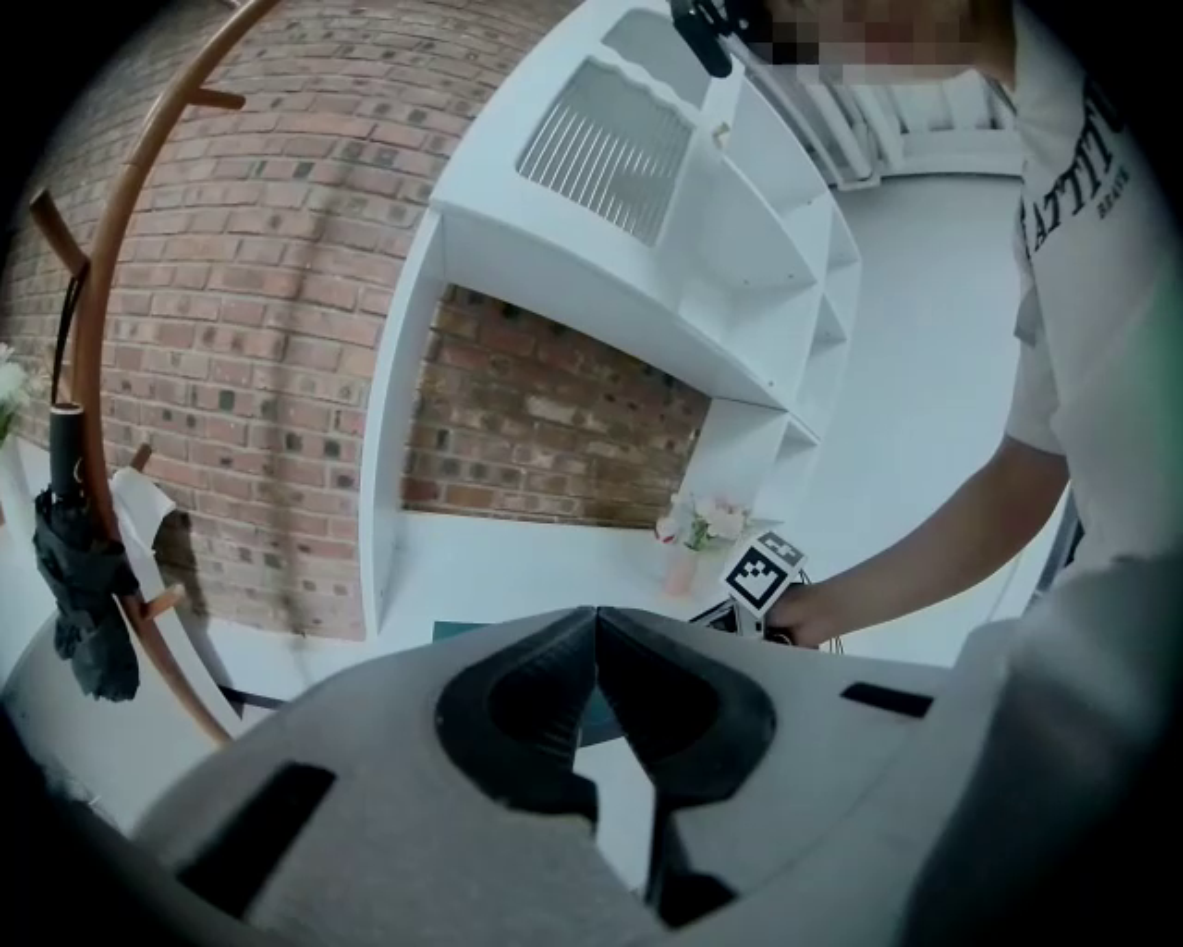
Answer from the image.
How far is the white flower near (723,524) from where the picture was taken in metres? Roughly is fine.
0.53
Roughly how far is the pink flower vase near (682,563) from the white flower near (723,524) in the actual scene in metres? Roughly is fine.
0.16
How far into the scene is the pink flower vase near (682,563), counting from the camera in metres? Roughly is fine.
0.63
